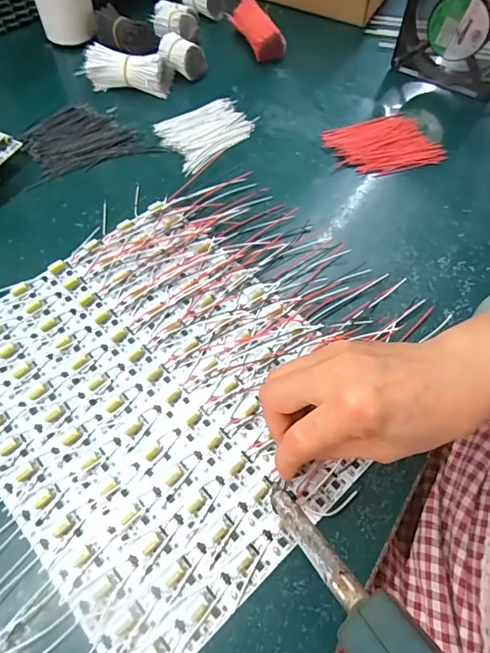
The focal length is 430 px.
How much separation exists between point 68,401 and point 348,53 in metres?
0.509

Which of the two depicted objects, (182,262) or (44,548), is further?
(182,262)

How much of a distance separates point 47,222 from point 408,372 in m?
0.339

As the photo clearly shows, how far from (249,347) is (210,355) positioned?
0.031m

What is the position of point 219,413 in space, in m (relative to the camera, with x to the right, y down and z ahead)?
(-0.018, 0.063, 0.306)

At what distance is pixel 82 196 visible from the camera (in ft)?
1.356

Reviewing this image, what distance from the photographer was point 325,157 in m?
0.447

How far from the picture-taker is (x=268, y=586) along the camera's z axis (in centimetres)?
25.3

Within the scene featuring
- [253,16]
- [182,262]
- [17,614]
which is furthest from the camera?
[253,16]

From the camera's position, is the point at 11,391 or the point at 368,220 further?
the point at 368,220

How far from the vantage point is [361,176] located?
1.428 ft

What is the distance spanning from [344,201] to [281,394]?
24.2cm

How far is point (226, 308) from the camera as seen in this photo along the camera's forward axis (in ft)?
1.147

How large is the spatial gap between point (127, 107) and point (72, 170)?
0.356 ft

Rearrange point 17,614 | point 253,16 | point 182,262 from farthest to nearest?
point 253,16 → point 182,262 → point 17,614

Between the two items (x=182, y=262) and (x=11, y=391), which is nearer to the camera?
(x=11, y=391)

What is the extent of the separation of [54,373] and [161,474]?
0.367 feet

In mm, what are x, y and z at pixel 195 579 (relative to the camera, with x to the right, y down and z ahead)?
(-29, 151, 252)

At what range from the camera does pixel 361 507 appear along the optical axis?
0.904 ft

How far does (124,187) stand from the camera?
1.389ft

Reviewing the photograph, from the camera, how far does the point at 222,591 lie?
0.820 ft

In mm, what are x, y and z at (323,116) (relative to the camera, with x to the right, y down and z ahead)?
(86, -229, 482)

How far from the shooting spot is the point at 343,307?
0.355 metres
